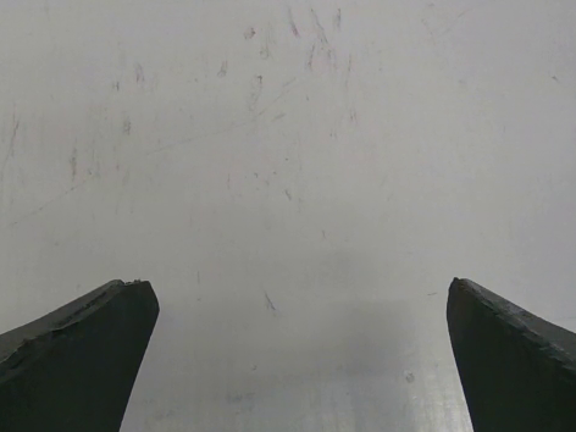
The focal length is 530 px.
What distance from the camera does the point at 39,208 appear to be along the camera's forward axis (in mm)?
221

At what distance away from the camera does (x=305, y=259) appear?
0.211 meters

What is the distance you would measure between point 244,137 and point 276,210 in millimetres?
36

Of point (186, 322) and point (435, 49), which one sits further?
point (435, 49)

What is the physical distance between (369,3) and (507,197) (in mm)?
111

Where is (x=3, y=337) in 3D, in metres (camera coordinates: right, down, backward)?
(-0.053, 0.023, -0.099)

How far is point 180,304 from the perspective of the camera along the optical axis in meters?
0.207

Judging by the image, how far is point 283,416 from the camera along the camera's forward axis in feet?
0.632

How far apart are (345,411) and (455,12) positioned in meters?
0.184

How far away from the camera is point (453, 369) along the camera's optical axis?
0.196 m

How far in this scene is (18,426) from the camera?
84 mm

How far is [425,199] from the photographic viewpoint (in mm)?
218

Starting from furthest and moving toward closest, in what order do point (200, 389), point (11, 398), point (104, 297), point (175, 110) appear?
point (175, 110), point (200, 389), point (104, 297), point (11, 398)

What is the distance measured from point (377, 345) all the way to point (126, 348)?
0.328 ft

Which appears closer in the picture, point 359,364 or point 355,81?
point 359,364

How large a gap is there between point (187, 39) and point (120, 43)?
1.23 inches

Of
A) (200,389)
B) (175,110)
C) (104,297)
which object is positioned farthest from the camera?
(175,110)

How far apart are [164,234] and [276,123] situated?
6.7 cm

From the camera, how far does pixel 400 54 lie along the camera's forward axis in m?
0.240

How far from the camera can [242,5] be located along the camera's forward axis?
251mm

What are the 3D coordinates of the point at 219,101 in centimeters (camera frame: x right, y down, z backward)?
(-3.0, -5.0, -23.5)

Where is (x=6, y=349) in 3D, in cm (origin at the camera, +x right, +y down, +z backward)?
(-4.8, 2.3, -9.1)

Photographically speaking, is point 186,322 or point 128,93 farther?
point 128,93
